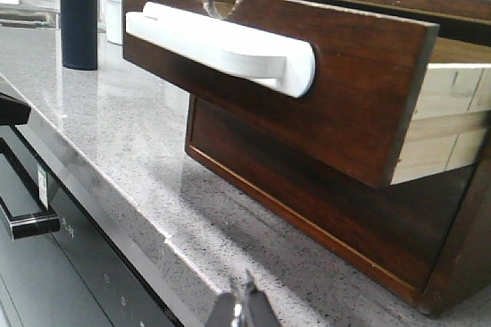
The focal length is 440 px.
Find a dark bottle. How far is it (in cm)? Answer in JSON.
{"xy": [79, 31], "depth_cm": 83.5}
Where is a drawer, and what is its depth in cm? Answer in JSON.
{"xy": [346, 79], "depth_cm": 22.5}
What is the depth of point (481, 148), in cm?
26.5
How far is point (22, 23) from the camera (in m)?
1.311
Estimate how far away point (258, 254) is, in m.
0.362
